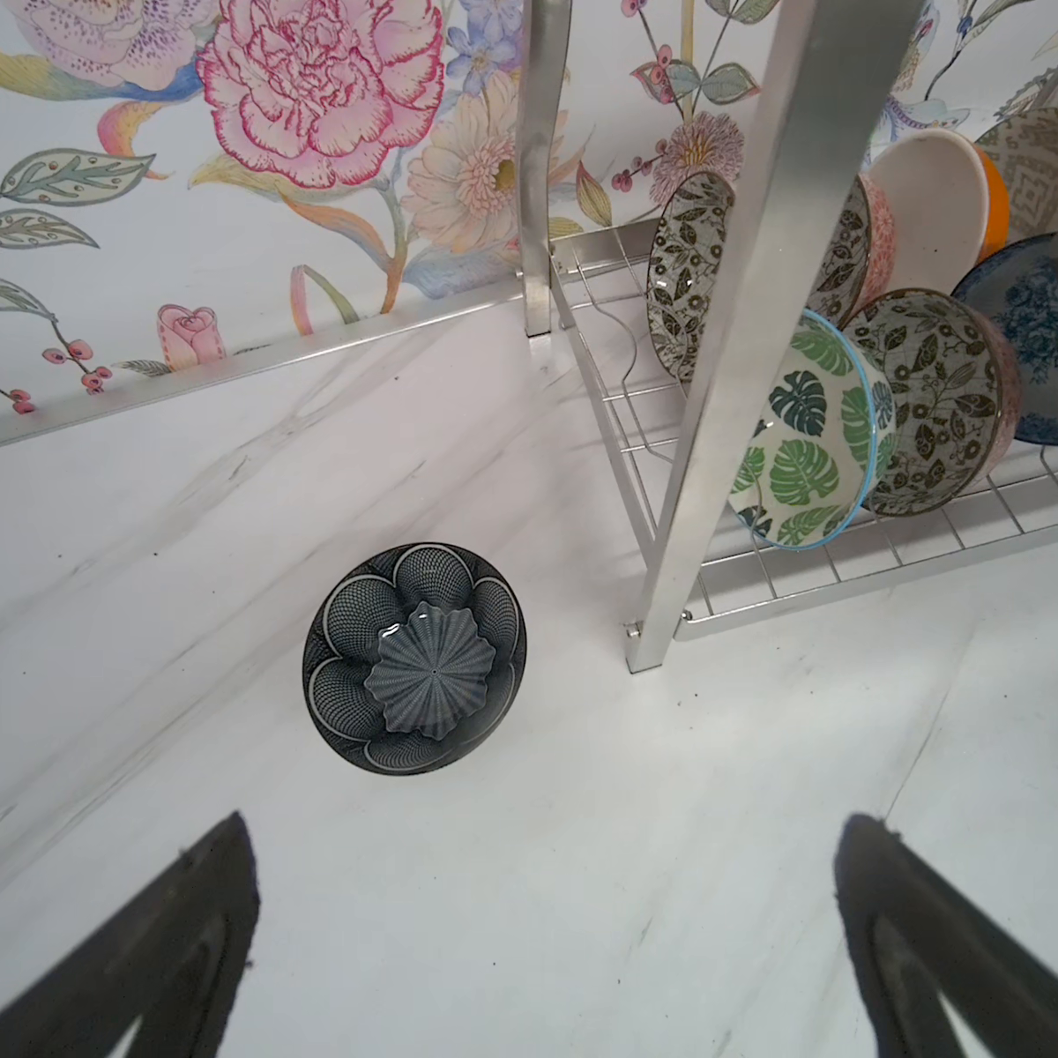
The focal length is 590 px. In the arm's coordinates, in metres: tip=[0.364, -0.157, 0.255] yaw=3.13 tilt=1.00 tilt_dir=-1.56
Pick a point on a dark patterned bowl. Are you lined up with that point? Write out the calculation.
Dark patterned bowl: pixel (417, 633)
Going straight down, the gripper lands at: (561, 876)
Offset right in the image ~ -0.082 m
Offset up in the image ~ 0.115 m
Image right, in the arm's axes = (cos(yaw), sin(yaw)) = (cos(3.13), sin(3.13)) = (-1.000, 0.012)
Image up, in the arm's axes = (-sin(yaw), cos(yaw)) = (-0.012, -1.000)
Move = offset right * image right + offset up * image up = -0.082 * (-1.000, 0.012) + 0.115 * (-0.012, -1.000) = (0.081, -0.116) m
Target = tip + move = (0.364, -0.157) + (0.081, -0.116) = (0.445, -0.273) m
Distance to move = sqrt(0.081**2 + (-0.116)**2) = 0.141 m
Lined up (within 0.02 m)? 0.141 >= 0.02, so no
